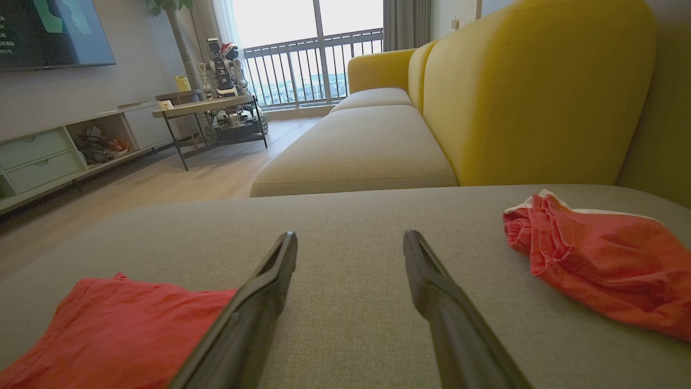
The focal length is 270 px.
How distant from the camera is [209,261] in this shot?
0.34 meters

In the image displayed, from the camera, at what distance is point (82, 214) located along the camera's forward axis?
5.141 feet

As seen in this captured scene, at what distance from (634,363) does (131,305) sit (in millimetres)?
408

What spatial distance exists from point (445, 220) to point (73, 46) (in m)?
3.16

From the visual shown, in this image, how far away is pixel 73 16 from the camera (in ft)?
6.53

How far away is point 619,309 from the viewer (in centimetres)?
20.4

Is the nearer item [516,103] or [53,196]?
[516,103]

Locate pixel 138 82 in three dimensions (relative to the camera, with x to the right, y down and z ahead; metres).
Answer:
(-2.102, -1.353, 2.621)

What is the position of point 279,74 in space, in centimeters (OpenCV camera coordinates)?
(-98.1, -210.4, 393.2)

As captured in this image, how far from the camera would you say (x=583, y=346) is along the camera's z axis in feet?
0.64

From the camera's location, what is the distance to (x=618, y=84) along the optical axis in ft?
1.51

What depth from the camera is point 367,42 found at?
139.58 inches

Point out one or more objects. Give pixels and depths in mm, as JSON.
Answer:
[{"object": "garment", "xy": [119, 329], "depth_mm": 209}]

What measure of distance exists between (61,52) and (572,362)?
10.643 ft

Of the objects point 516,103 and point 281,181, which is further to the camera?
point 281,181

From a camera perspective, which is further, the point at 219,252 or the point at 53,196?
the point at 53,196

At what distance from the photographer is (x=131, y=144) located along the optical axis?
7.442 ft

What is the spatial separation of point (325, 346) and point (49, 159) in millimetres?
2453
